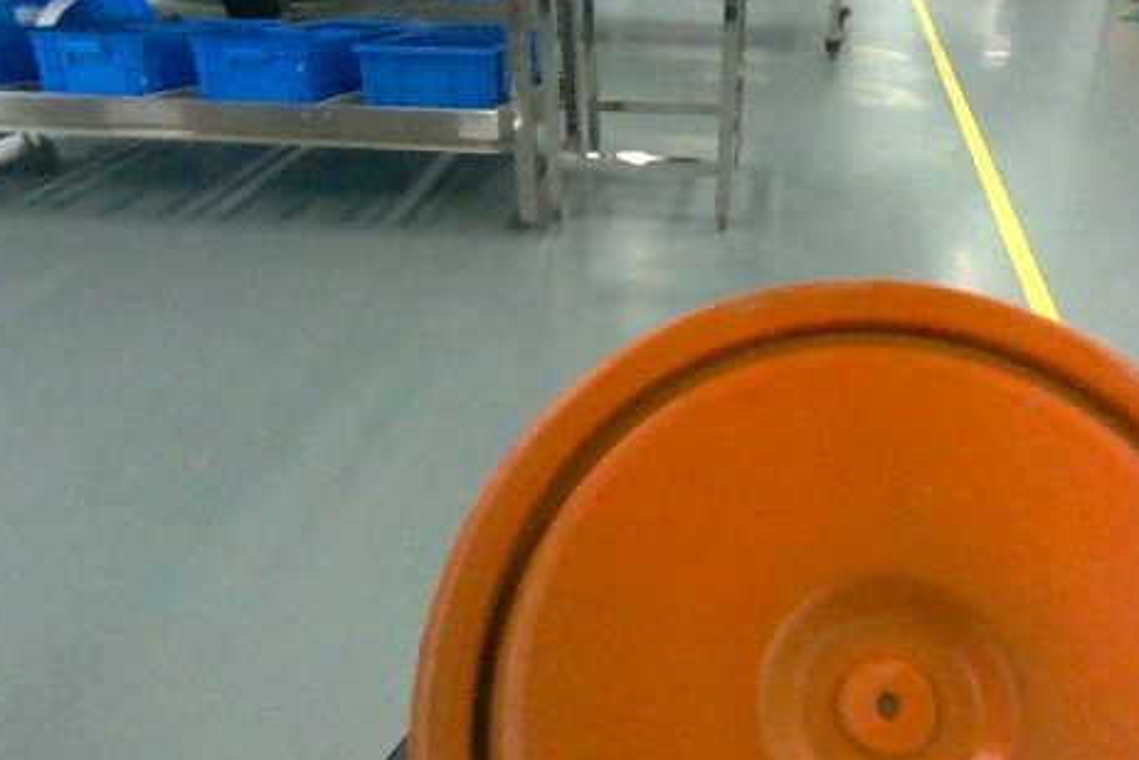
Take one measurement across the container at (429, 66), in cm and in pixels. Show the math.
Actual size ≈ 34.8 cm
Edge pixels: (363, 66), (504, 66)
Size in pixels = 504 − 363 = 141 px
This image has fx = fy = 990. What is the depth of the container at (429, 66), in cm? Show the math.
Distance = focal length × actual size / size in pixels = 990 × 34.8 / 141 = 244.3 cm
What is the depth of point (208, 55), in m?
2.484
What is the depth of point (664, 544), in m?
0.074
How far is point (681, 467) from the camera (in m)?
0.074
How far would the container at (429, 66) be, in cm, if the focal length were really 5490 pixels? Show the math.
Distance = focal length × actual size / size in pixels = 5490 × 34.8 / 141 = 1355.0 cm
